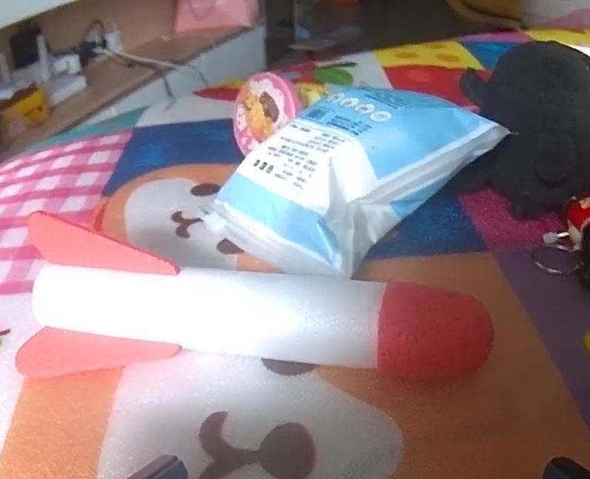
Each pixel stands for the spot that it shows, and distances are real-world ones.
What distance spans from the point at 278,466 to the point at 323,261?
8.5cm

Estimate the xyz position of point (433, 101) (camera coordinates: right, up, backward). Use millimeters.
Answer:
(60, 63, -240)

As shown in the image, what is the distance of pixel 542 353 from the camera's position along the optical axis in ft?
0.60

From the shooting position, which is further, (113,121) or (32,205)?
(113,121)

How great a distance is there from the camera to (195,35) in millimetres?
2108

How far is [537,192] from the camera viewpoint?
247 mm

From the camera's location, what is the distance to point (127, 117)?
424 mm

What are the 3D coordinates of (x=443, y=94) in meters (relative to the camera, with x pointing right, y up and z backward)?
(0.116, 0.119, -0.426)

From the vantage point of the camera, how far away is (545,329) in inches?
7.63

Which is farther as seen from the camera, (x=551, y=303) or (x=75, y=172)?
(x=75, y=172)

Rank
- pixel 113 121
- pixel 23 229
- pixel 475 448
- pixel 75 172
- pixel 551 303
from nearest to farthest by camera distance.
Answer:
1. pixel 475 448
2. pixel 551 303
3. pixel 23 229
4. pixel 75 172
5. pixel 113 121

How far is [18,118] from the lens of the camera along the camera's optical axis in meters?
1.27

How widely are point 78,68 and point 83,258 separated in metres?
1.72

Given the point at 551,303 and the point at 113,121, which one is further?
the point at 113,121

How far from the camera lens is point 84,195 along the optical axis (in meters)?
0.32

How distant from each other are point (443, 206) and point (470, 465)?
0.16 meters

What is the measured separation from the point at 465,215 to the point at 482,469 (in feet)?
0.49

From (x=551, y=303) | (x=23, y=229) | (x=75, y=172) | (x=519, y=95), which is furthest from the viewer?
(x=75, y=172)

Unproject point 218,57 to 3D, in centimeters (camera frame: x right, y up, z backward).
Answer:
(-30.2, 69.8, -202.8)

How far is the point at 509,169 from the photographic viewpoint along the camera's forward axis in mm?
251

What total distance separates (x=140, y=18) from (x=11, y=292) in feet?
6.67

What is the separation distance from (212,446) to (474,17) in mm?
1999

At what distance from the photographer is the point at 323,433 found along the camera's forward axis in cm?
16.3
